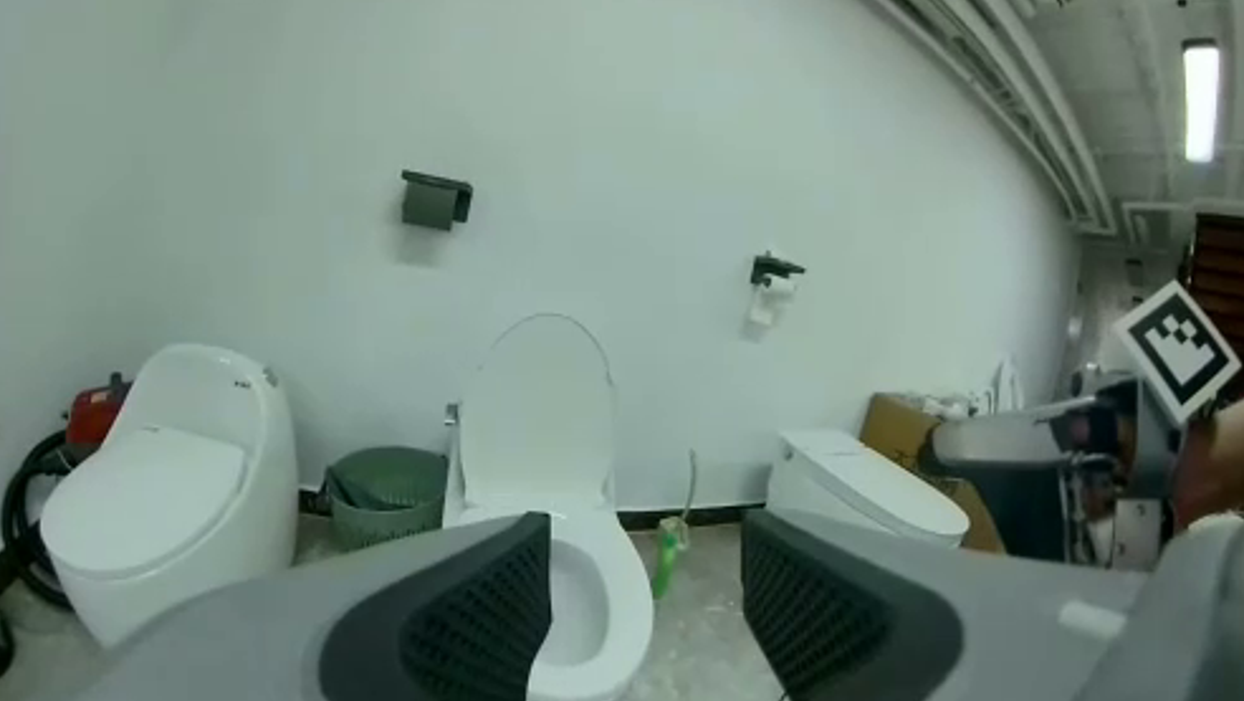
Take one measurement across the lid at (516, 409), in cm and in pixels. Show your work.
Physical span ≈ 33.4 cm
Edges: (461, 409), (610, 409)
Span in pixels = 610 - 461 = 149 px
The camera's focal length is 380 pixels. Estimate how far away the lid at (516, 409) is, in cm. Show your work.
Distance from the camera = focal length * physical span / span in pixels = 380 * 33.4 / 149 = 85.2 cm
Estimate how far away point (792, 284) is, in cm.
131.6
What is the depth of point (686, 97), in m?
1.17
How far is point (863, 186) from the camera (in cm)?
151.8
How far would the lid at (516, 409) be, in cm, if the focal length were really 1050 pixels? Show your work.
Distance from the camera = focal length * physical span / span in pixels = 1050 * 33.4 / 149 = 235.4 cm
